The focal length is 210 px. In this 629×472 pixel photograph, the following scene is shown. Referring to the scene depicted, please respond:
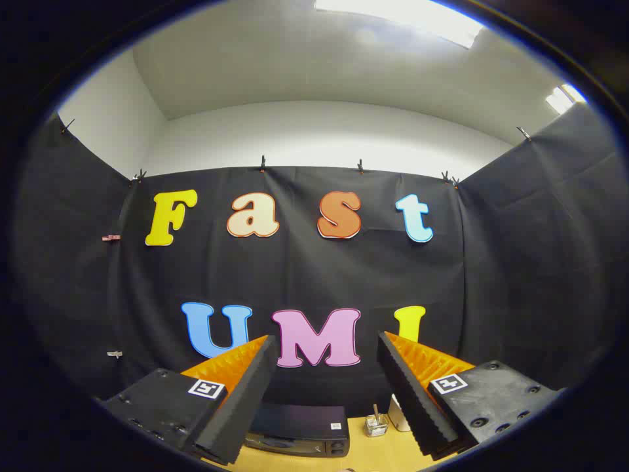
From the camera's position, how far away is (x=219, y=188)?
2.810ft

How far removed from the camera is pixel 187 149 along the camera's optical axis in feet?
3.898

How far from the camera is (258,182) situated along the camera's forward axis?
2.891ft

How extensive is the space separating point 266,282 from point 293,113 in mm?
1357

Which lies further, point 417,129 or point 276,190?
point 417,129

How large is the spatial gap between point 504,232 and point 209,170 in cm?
147.9

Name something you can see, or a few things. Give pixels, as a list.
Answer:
- black cloth wall [531,262]

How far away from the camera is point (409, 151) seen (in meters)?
1.211

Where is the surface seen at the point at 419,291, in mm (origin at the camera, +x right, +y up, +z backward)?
(437, -266, -777)

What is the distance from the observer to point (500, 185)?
74.3cm

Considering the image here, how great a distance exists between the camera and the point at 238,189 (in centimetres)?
86.1

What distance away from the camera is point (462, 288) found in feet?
2.587

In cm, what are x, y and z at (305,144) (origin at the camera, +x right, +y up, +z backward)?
(-6.3, 65.1, -119.9)

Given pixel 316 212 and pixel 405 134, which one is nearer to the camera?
pixel 316 212

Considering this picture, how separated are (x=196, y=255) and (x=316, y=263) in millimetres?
489

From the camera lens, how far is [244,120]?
1282 mm

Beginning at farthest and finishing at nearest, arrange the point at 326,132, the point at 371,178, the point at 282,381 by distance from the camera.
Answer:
the point at 326,132 > the point at 371,178 > the point at 282,381

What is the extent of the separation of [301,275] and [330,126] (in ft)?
3.762
